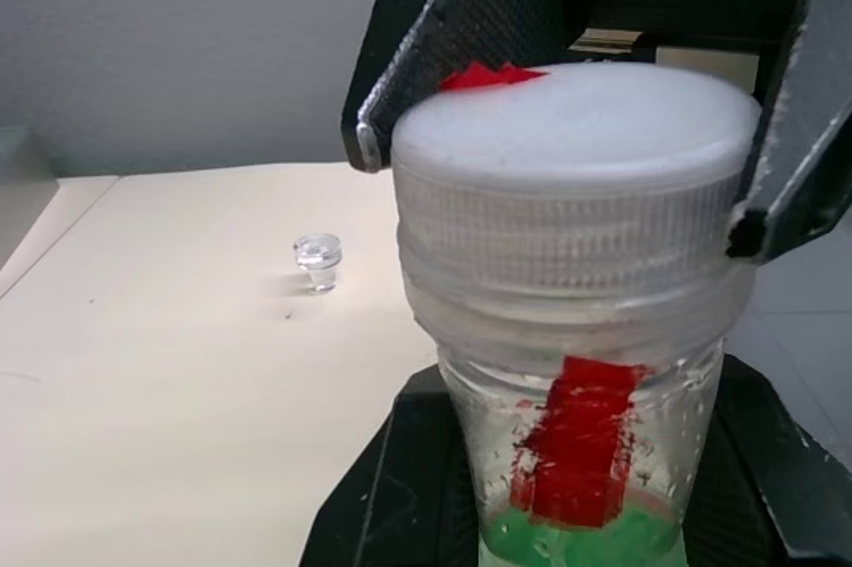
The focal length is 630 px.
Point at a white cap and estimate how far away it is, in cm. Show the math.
Pixel: (517, 266)
Opposite edges: (401, 216), (728, 216)
Apparent size = 728 - 401 = 327 px
Real size ~ 3.0 cm
Distance = focal length * real size / apparent size = 630 * 3.0 / 327 = 5.8 cm
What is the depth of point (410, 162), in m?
0.057
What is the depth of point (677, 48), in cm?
10.4
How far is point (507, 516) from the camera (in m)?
0.070
